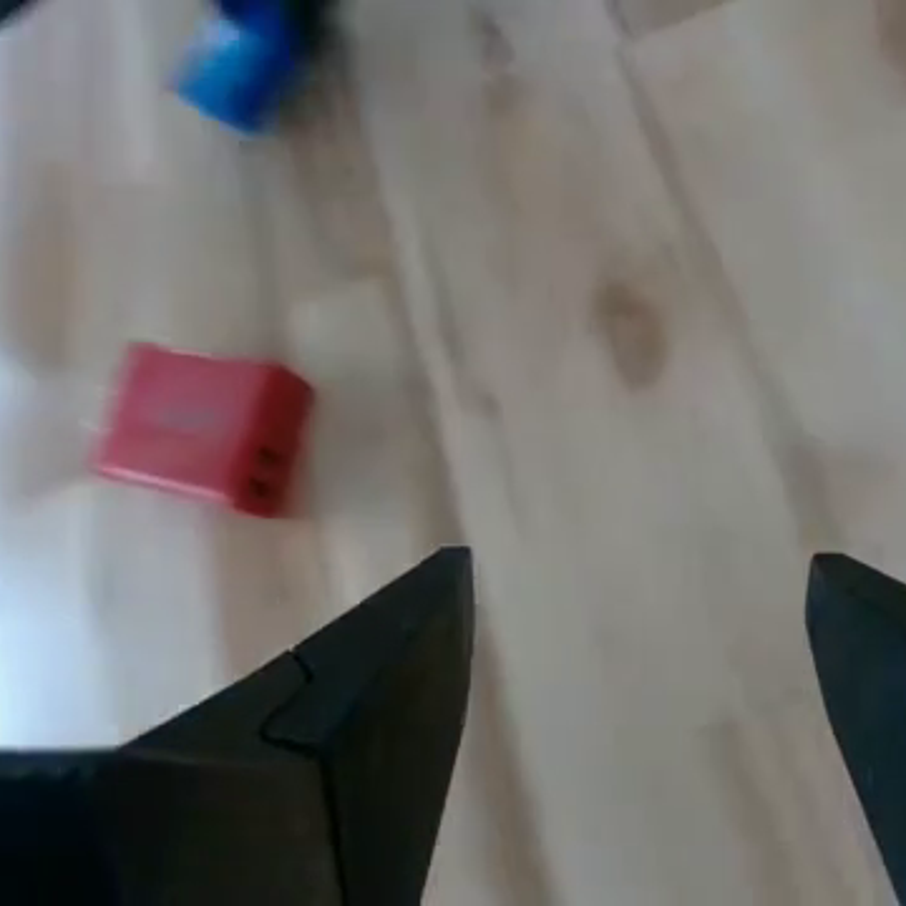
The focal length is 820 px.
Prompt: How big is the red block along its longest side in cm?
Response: 5.9

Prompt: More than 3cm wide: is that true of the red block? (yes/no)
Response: yes

